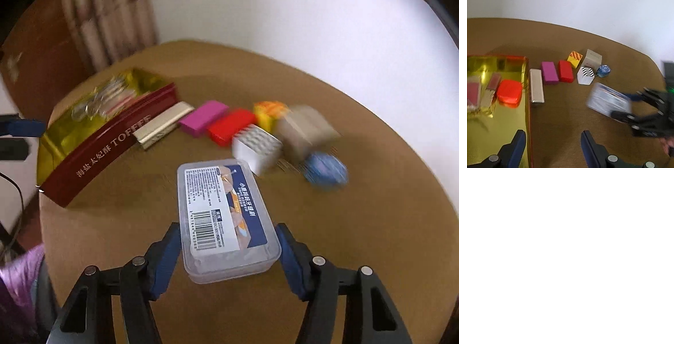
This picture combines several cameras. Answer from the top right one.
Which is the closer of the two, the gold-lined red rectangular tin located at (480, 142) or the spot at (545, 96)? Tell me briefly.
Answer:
Should be the gold-lined red rectangular tin located at (480, 142).
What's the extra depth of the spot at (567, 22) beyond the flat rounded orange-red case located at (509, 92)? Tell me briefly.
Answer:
It's 28.2 cm deeper.
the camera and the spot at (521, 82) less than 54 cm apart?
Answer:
yep
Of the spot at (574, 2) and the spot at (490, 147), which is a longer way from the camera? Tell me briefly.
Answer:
The spot at (574, 2) sits farther back.
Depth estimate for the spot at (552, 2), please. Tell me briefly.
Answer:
44.3 cm.
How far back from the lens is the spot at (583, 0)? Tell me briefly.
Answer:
Depth: 44.8 cm.
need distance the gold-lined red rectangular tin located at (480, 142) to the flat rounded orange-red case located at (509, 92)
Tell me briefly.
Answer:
The distance is about 11.1 cm.
